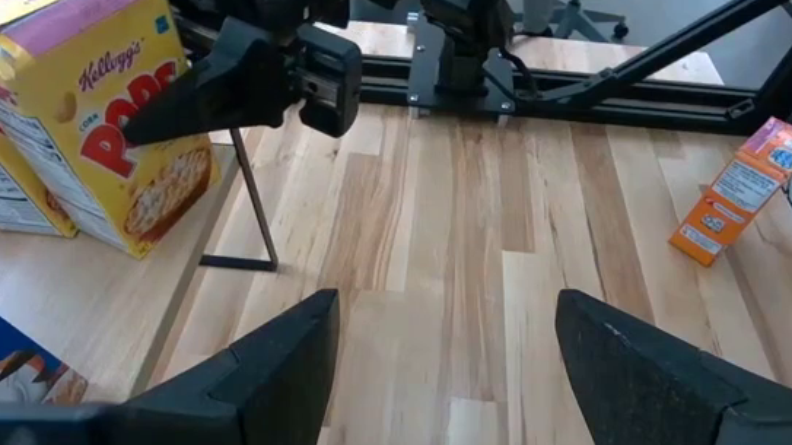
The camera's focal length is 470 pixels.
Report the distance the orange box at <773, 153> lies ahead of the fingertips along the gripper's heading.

About 271 mm along the axis.

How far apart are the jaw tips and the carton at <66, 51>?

178 mm in a straight line.

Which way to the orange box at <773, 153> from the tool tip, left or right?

Confirmed: right.

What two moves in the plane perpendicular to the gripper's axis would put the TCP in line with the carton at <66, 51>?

It's 141 mm to the left and 58 mm up in the gripper's frame.

